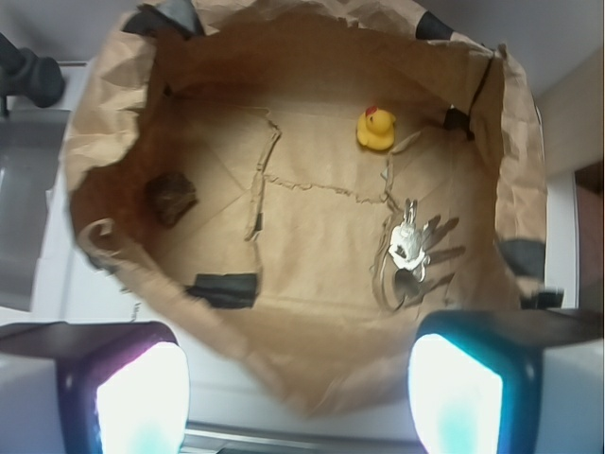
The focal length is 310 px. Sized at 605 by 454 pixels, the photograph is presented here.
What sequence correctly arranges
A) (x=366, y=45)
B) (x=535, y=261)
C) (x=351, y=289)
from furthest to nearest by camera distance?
(x=351, y=289), (x=366, y=45), (x=535, y=261)

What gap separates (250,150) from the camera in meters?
0.255

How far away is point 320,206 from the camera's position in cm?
25.2

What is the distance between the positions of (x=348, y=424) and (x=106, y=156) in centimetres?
23.9

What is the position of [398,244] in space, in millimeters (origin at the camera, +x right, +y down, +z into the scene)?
(87, 10, 244)

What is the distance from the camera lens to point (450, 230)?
0.244 metres

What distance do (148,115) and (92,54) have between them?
0.111 metres

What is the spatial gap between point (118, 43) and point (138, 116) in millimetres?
38

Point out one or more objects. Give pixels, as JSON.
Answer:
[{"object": "paper bag", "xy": [311, 364]}]

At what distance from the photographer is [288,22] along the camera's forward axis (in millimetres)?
187

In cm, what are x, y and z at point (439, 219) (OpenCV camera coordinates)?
(12.0, -0.9, 24.5)

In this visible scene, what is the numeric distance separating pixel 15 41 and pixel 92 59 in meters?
0.071

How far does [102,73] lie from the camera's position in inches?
5.69

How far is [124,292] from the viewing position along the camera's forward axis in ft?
0.788

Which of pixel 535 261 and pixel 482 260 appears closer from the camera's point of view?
pixel 535 261

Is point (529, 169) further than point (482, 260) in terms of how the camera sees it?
No

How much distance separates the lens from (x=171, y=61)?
209 millimetres

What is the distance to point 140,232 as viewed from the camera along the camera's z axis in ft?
0.782
